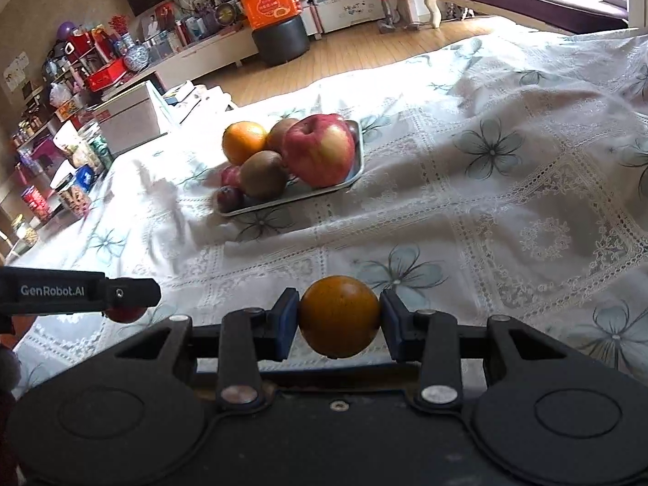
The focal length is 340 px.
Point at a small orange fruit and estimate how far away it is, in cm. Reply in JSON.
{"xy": [338, 316], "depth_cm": 12.0}
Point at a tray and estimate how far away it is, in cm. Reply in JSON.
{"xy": [319, 192], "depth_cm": 37.1}
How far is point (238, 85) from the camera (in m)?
2.258
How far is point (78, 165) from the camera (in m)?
1.093
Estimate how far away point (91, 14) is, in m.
2.435
